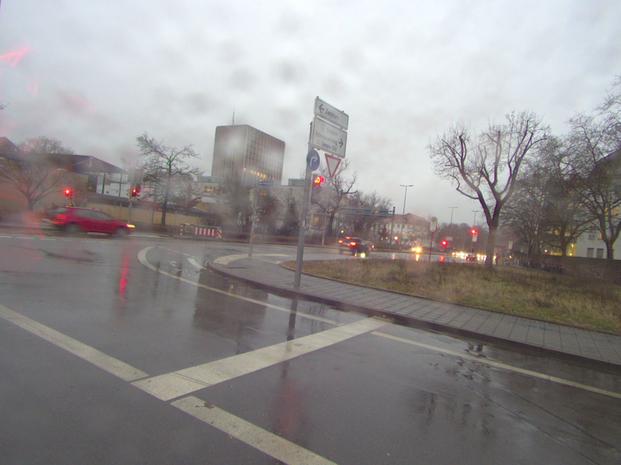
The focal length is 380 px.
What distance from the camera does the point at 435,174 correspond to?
996 inches

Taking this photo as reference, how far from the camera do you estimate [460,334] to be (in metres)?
7.77

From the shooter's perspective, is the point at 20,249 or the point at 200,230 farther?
the point at 200,230

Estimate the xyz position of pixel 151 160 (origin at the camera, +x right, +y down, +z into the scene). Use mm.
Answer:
(-21423, -9415, 52225)

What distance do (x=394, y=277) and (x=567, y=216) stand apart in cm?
4158

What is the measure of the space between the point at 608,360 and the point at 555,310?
442 centimetres

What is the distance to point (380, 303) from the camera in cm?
962

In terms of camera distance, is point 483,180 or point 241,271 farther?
point 483,180

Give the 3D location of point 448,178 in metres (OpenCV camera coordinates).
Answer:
(9.18, -3.49, 25.54)

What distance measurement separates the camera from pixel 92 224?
850 inches

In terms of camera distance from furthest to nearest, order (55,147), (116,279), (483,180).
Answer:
(55,147) > (483,180) > (116,279)

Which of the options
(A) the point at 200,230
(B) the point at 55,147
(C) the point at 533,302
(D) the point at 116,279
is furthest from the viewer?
(B) the point at 55,147

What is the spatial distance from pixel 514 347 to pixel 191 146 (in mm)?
53828

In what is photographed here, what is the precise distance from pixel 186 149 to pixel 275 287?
48.9 meters

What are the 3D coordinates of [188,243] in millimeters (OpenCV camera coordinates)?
(-9685, 882, 30425)

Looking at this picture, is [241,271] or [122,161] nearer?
[241,271]

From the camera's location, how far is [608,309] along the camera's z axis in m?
11.6

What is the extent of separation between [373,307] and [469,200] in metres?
17.7

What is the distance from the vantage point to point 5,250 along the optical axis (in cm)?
1100

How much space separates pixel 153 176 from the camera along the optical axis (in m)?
54.0

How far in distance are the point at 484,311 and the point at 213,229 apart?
82.0 ft

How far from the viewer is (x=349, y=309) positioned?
29.9 ft

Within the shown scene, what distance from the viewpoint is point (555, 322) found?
9350mm
